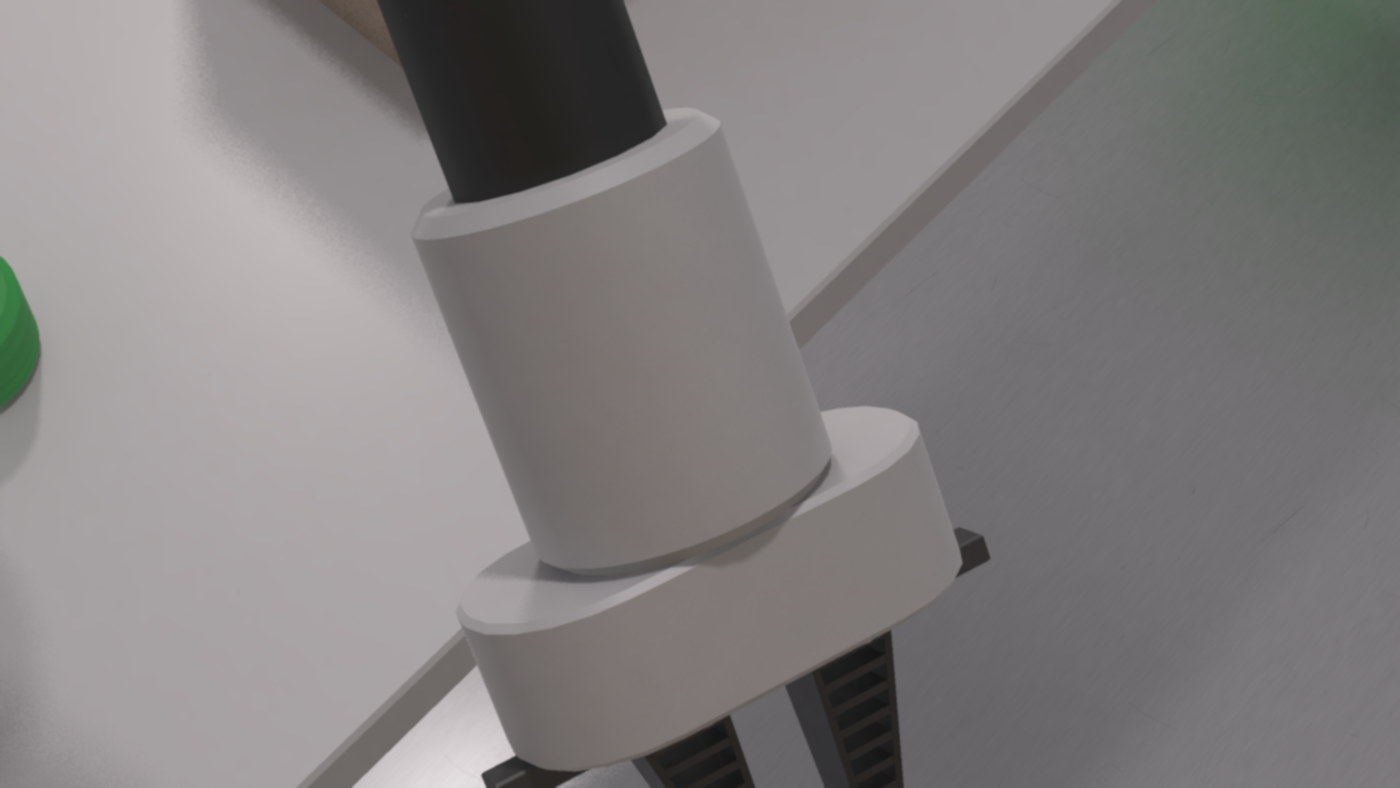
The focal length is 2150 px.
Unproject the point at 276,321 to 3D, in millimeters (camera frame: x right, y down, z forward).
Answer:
(-162, -28, 824)

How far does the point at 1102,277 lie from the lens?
1.908 m

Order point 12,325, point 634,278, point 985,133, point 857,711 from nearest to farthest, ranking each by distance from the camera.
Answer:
point 634,278 → point 857,711 → point 12,325 → point 985,133

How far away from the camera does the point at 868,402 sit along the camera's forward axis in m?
1.835

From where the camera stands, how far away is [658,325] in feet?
1.187

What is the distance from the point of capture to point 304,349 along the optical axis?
816 mm

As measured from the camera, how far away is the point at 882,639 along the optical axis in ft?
1.348

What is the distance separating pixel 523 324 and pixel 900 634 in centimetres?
137.3

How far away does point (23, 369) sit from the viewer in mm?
801

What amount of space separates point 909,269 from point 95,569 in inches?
48.55

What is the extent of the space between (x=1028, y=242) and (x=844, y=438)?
1.554 metres

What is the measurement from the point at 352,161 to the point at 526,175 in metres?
0.522

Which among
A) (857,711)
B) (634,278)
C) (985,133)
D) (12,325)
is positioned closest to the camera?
(634,278)

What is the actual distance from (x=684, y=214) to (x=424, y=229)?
0.046 meters

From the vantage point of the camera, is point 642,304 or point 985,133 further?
point 985,133

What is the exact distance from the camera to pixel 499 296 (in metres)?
0.363

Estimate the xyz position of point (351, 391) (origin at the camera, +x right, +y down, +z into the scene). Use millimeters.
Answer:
(-130, -1, 805)

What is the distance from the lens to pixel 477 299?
0.366 meters

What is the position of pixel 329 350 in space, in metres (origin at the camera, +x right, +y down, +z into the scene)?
(-0.141, -0.017, 0.816)

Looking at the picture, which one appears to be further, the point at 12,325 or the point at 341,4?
the point at 341,4

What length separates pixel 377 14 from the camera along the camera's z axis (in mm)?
884

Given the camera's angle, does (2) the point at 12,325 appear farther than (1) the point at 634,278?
Yes

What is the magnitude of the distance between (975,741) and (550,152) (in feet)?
4.428
